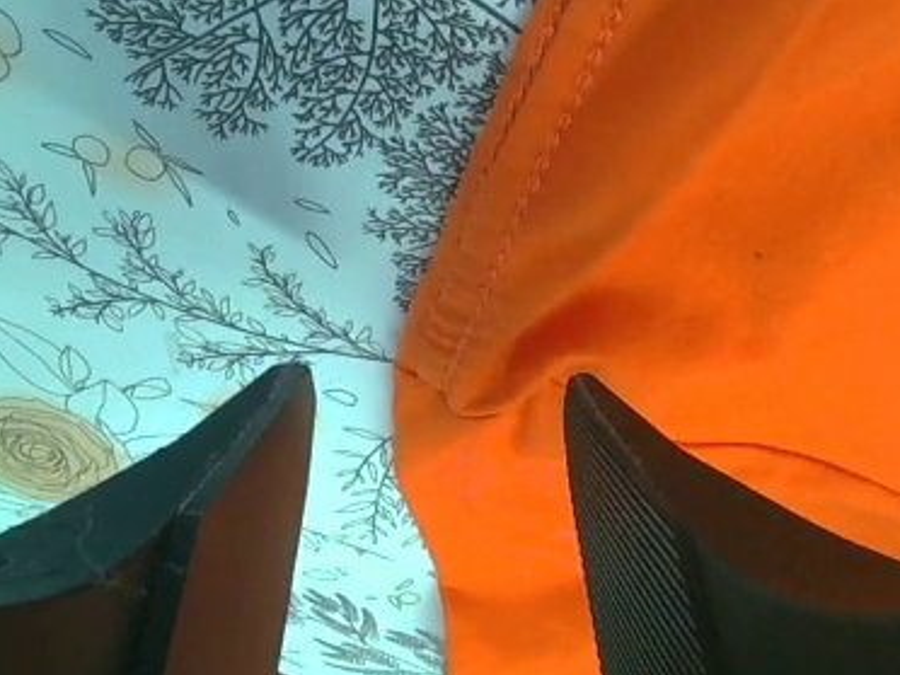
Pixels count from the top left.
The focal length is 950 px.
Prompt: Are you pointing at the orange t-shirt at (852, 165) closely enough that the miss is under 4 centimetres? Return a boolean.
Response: False

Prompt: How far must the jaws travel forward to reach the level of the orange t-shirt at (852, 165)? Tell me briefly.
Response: Looks like 2.4 centimetres.

